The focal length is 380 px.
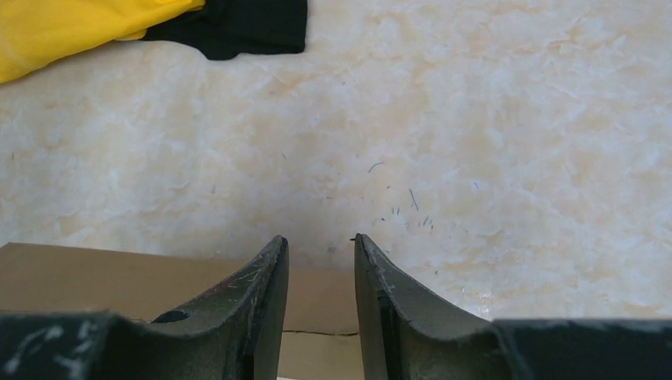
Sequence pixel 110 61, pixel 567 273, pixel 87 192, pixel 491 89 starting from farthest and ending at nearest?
pixel 110 61 → pixel 87 192 → pixel 491 89 → pixel 567 273

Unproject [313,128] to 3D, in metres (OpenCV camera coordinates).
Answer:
(-0.026, -0.071, 0.438)

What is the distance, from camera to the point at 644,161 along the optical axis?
38.1 centimetres

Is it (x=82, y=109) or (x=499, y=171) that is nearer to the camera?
(x=499, y=171)

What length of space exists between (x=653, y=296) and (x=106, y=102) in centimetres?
64.6

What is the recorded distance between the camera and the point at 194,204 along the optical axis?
438 mm

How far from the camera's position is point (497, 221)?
1.276 feet

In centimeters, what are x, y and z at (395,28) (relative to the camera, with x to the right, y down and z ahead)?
(7.1, -19.2, 45.1)

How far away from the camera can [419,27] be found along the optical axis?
447mm

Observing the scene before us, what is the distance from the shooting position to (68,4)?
0.459 m

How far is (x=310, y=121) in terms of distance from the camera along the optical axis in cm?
44.1

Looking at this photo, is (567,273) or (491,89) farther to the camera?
(491,89)

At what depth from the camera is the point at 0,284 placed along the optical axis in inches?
9.53

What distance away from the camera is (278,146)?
0.439 metres

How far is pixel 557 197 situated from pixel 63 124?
23.55 inches

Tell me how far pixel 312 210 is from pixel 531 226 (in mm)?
226

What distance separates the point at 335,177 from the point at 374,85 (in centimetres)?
11.8

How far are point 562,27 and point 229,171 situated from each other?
1.345ft

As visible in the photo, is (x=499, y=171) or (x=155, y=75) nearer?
(x=499, y=171)

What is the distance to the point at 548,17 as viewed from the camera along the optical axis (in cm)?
42.7

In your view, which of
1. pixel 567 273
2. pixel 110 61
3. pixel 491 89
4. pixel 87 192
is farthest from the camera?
pixel 110 61

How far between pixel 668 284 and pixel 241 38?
0.521 meters

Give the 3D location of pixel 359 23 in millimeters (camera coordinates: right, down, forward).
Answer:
(29, -202, 459)
